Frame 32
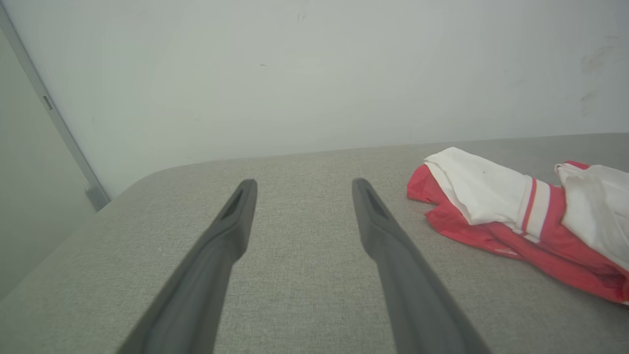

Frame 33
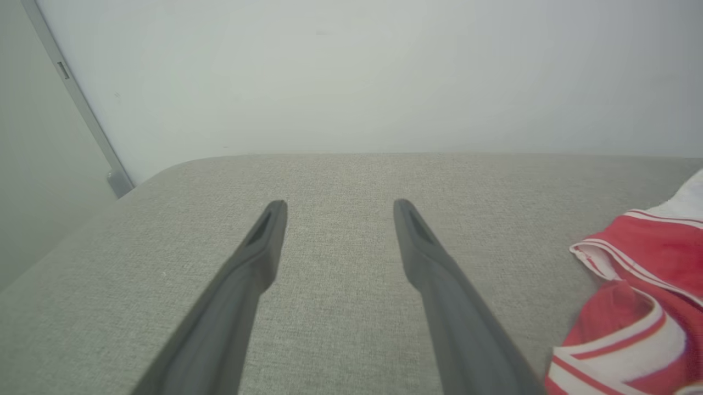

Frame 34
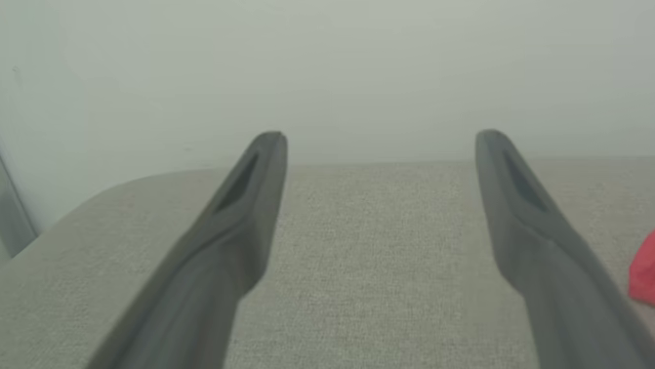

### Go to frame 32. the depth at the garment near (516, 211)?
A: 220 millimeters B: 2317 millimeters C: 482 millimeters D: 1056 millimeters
A

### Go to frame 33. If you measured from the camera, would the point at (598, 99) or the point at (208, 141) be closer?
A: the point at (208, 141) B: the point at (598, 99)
B

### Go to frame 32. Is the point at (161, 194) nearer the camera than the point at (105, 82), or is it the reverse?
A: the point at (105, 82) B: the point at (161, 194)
B

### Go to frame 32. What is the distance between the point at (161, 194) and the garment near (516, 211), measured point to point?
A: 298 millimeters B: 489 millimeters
B

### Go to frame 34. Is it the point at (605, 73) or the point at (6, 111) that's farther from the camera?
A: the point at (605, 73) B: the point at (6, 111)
B

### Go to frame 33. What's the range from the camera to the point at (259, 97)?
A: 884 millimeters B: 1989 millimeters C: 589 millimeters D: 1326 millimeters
C

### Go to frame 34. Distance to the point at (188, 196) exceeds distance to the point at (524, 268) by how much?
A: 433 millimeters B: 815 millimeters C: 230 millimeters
A

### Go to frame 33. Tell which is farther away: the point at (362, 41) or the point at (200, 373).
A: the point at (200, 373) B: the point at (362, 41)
B

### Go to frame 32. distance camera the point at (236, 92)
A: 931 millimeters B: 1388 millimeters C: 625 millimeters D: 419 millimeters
C

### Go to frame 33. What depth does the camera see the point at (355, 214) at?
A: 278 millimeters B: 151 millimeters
A

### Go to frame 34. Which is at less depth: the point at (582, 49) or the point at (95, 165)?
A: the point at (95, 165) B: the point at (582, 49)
B

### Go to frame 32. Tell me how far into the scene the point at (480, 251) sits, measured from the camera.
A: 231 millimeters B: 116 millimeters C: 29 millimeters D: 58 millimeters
A

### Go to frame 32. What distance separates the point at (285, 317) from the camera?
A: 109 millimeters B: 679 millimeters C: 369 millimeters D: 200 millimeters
D

